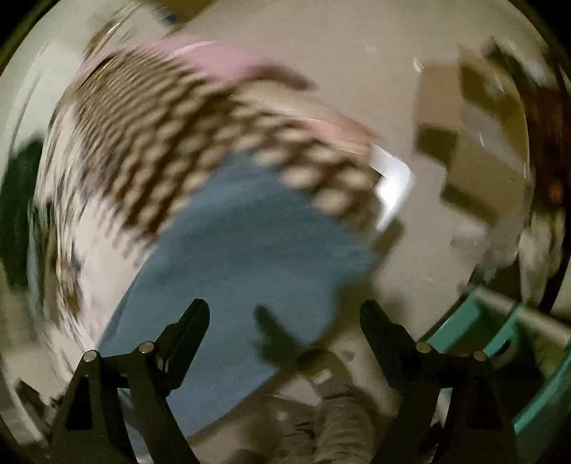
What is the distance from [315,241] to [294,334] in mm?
72

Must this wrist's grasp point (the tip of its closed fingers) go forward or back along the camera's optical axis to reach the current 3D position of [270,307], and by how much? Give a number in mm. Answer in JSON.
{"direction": "forward", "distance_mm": 31}

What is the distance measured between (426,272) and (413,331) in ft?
0.165

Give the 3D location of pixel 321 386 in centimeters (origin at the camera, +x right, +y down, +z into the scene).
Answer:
(3.1, 12.0, 15.3)

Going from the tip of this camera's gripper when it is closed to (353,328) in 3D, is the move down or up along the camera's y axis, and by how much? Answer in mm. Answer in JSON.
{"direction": "down", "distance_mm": 32}

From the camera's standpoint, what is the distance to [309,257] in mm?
153

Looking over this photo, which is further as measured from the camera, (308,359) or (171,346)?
(308,359)

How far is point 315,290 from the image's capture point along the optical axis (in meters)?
0.153

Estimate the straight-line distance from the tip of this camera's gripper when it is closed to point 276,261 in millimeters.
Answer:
37

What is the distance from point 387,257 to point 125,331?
27.2 centimetres

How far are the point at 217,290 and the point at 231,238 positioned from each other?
4.4 cm

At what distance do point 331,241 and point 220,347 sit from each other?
0.131 meters

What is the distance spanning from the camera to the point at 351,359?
6.20 inches

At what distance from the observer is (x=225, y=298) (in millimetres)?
166

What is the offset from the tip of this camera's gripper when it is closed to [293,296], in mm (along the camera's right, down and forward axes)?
(6, 3, 27)

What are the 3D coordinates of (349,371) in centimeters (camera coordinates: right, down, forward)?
(5.4, 10.8, 15.6)

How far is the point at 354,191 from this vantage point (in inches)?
5.78

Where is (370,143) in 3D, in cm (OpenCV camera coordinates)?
(6.5, -7.5, 14.4)

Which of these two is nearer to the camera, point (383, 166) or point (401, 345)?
point (401, 345)

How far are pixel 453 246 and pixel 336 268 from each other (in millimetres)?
103

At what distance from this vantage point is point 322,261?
15.1 centimetres

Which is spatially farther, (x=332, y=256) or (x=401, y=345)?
(x=332, y=256)

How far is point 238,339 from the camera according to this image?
0.551 feet

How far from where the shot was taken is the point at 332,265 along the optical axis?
150 millimetres

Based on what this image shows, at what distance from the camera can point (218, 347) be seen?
17.3cm
